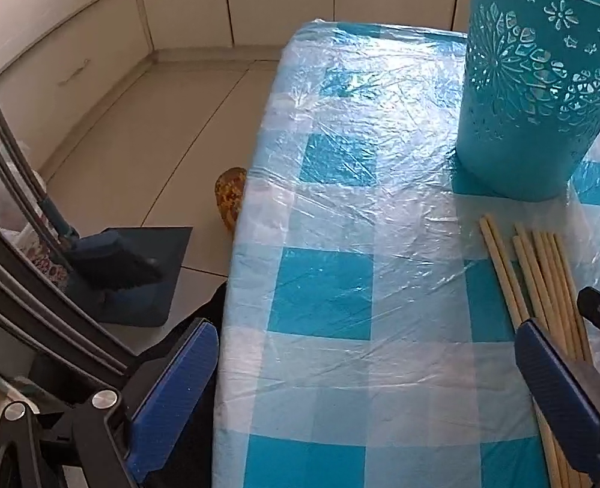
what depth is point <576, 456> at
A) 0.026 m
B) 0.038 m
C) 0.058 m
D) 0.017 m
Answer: C
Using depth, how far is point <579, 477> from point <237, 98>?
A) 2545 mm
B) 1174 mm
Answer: B
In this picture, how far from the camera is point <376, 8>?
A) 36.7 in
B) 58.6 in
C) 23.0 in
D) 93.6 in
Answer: A
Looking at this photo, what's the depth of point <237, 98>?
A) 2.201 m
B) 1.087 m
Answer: B
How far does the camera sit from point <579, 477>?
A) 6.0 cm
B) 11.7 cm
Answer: B
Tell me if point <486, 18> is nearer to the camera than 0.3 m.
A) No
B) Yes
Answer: B
